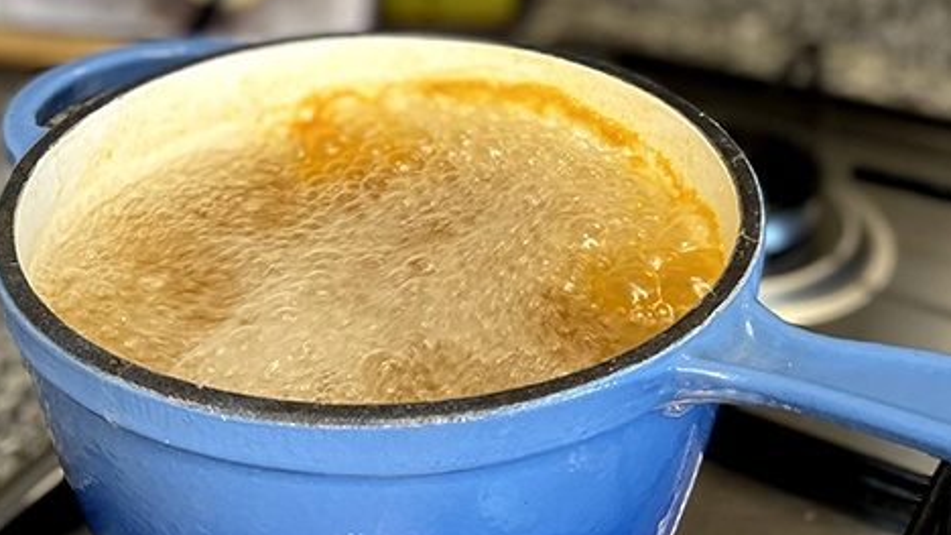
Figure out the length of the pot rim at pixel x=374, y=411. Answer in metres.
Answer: 0.215
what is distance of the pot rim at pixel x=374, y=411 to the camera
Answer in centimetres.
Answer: 61.4
